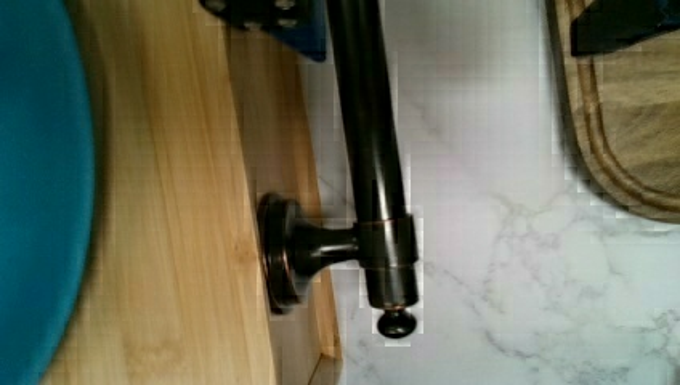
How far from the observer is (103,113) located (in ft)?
0.557

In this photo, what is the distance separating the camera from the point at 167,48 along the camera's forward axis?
0.543ft

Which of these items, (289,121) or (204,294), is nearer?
(204,294)

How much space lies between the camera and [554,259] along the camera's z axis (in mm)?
281

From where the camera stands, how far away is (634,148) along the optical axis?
0.259m

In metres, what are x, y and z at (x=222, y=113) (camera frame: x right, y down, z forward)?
(-0.042, -0.025, 0.164)

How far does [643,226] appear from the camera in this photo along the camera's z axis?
27.3 centimetres

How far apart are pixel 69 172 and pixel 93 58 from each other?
0.139ft

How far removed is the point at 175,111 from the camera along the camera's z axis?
166mm

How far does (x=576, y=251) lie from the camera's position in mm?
279

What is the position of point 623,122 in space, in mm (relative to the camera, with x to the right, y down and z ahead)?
(144, -34, 259)

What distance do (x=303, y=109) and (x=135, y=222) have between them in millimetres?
137

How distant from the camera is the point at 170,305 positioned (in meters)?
0.171

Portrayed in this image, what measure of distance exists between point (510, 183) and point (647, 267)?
8.6 cm

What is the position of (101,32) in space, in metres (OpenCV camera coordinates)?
(-0.083, -0.052, 0.169)

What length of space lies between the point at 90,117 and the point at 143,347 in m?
0.080

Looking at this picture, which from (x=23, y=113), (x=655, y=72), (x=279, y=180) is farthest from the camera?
(x=655, y=72)

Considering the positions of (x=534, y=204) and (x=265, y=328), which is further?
(x=534, y=204)

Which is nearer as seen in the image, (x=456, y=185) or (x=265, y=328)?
(x=265, y=328)

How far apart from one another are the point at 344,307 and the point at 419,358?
54mm

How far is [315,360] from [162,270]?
0.117m

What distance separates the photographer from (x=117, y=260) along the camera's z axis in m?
0.172

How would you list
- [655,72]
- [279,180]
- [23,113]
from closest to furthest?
[23,113] → [279,180] → [655,72]
